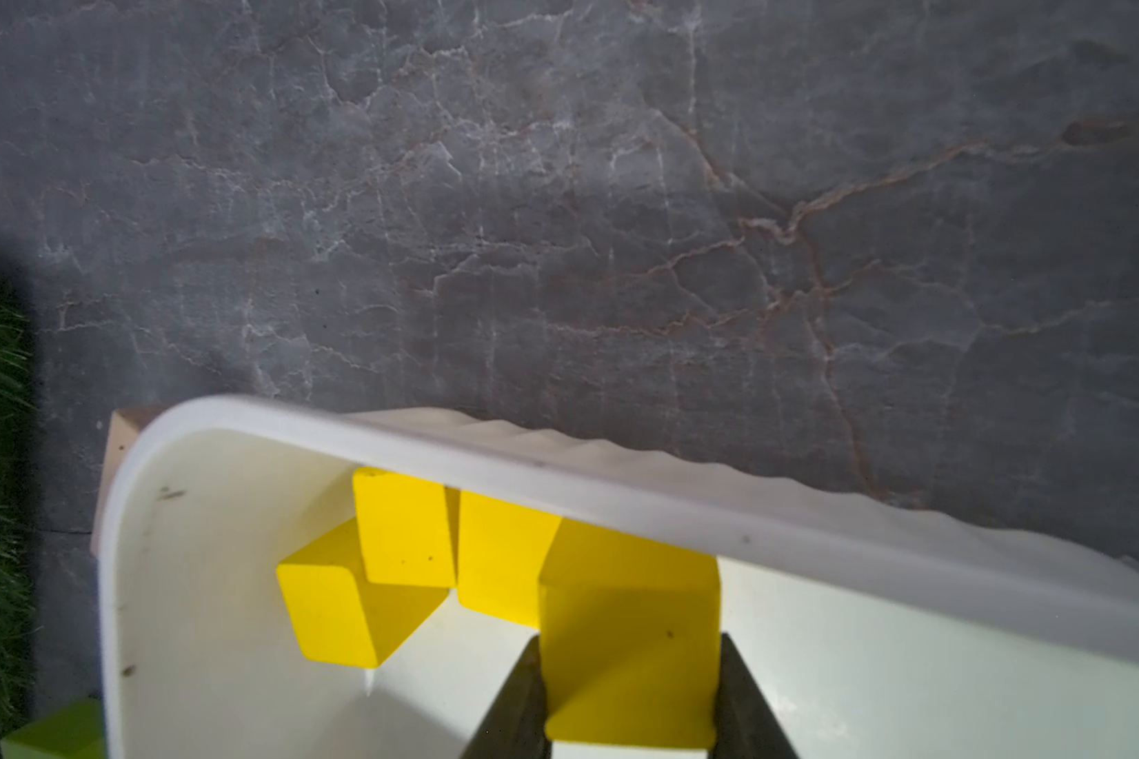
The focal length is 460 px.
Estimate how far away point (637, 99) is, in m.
0.120
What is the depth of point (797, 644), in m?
0.119
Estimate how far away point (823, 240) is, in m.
0.110
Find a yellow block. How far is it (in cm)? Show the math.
Position in the image: (355, 618)
Opposite edges: (301, 548), (398, 645)
Size in pixels = √((398 - 301)² + (645 - 548)²) = 137 px
Real size ≈ 3.8 cm
Distance from the camera = focal length · real size / size in pixels = 460 · 3.8 / 137 = 12.8 cm
